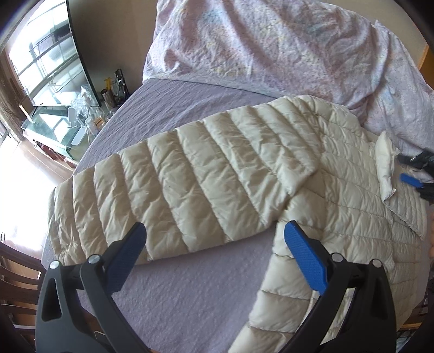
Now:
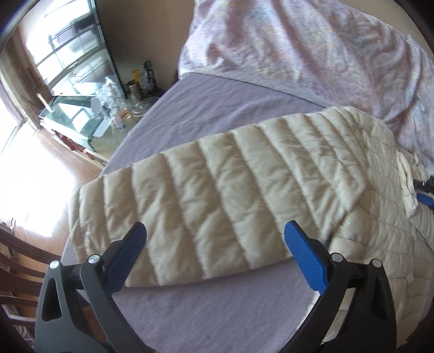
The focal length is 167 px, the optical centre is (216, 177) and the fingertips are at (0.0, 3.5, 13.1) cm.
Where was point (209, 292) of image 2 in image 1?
[156, 273]
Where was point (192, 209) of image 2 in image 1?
[137, 198]
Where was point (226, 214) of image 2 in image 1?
[166, 201]
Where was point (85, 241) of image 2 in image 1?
[59, 233]
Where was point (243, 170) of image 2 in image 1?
[181, 162]
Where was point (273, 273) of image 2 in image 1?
[214, 257]
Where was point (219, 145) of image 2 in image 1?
[163, 142]
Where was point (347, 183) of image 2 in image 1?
[289, 166]
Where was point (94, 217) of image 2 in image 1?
[65, 211]
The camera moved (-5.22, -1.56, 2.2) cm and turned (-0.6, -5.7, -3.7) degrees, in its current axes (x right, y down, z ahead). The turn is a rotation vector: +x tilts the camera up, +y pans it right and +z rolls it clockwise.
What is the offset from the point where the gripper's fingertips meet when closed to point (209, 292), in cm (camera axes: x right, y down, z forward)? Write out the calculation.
Same point in image 1: (156, 273)
Lens distortion: too large to triangulate
Depth by eye ≈ 14.6 cm
Right of the camera ≈ -0.7 cm
Down from the camera ≈ 12.1 cm
From the fingertips = (right, down, depth) - fingertips = (-0.7, 12.1, 14.6) - (0.0, 3.5, 13.1) = (-0.7, 8.6, 1.5) cm
Is that point where the fingertips would close? no
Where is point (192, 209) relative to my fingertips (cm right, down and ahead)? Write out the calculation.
Same point in image 1: (137, 198)
Lens distortion: too large to triangulate
Depth by eye ≈ 17.0 cm
Right of the camera = (x - centre x) · depth / focal length = (192 - 216) · 17.0 / 167 = -2.4 cm
Down from the camera = (y - centre y) · depth / focal length = (209 - 177) · 17.0 / 167 = 3.3 cm
From the fingertips = (right, down, depth) - fingertips = (-2.4, 3.3, 17.0) - (0.0, 3.5, 13.1) = (-2.4, -0.2, 3.9) cm
Is that point where the fingertips would close? no
